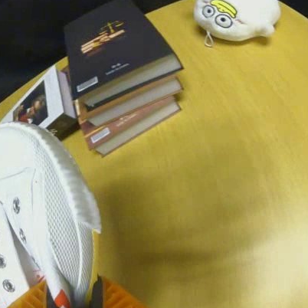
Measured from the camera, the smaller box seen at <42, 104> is 19 inches away.
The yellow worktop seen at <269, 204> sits 12 inches from the camera.
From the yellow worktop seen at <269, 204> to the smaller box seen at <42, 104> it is 18 inches.
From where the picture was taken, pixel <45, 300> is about 4 inches away.
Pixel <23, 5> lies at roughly 21 inches from the camera.
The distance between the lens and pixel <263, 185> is 13 inches.
